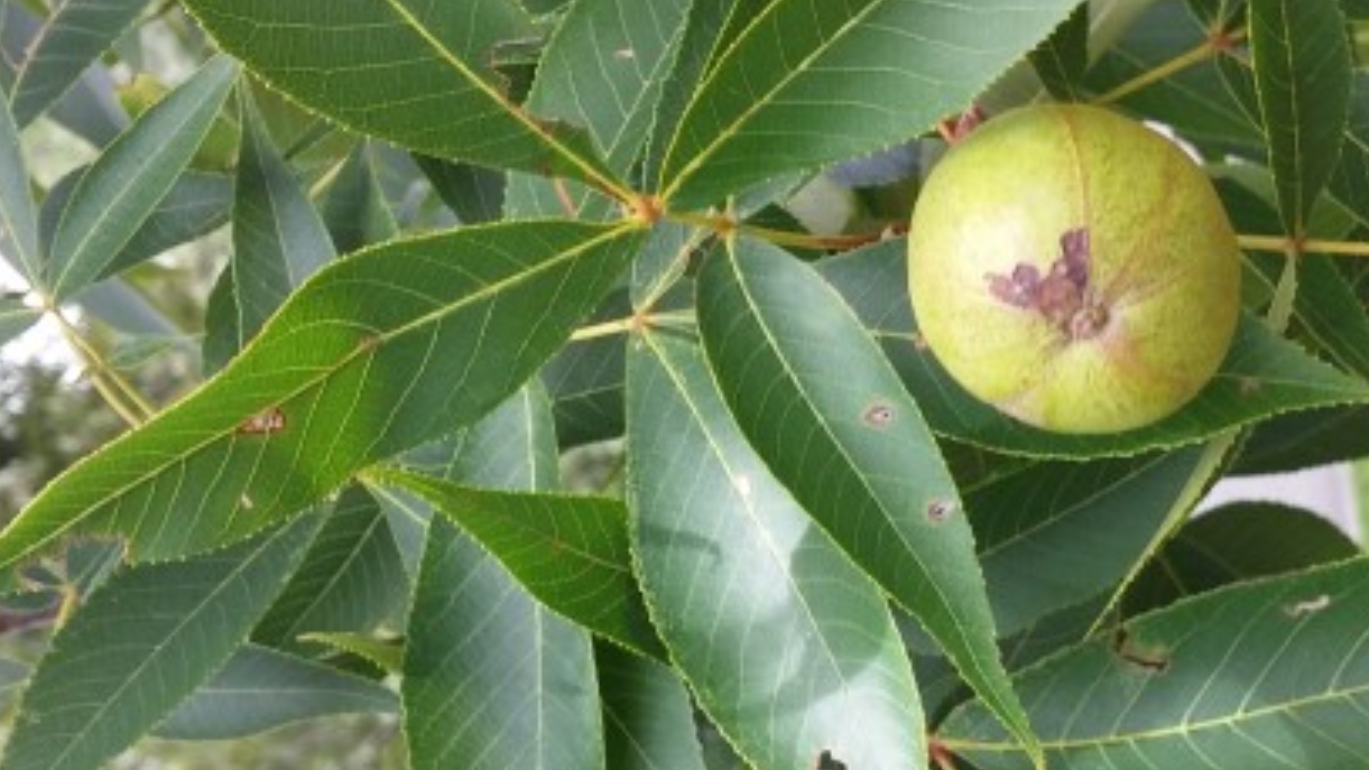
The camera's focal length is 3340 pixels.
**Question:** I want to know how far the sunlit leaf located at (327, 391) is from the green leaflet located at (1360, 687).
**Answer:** Around 6.1in.

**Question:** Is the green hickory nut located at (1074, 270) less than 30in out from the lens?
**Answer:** yes

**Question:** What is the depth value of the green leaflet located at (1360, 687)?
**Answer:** I'd say 18.1in.

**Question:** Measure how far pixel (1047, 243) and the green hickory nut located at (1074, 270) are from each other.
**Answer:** Estimated: 0.2in.

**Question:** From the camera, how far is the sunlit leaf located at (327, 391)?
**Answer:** The sunlit leaf located at (327, 391) sits about 15.2in away.

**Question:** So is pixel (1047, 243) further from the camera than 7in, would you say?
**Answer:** yes

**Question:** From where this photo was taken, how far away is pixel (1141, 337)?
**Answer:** Depth: 16.0in.

